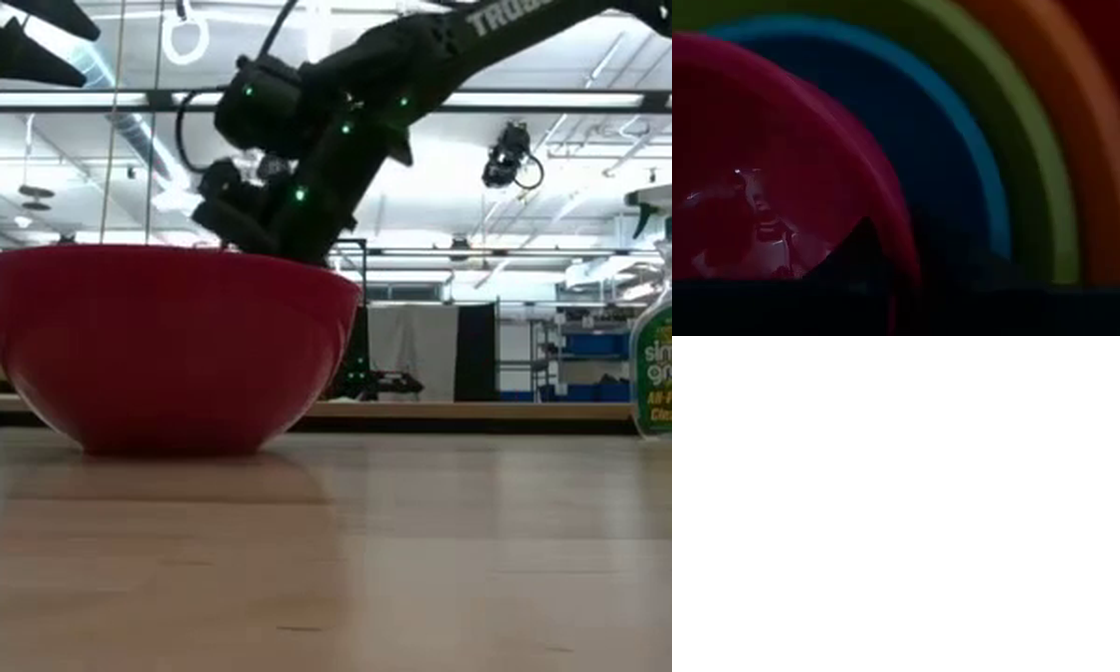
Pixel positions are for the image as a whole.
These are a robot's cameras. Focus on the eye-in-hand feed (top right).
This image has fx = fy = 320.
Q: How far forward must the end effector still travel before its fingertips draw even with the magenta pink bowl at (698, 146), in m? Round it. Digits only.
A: 0.02
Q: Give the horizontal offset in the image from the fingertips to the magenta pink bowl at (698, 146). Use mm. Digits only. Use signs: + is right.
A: -74
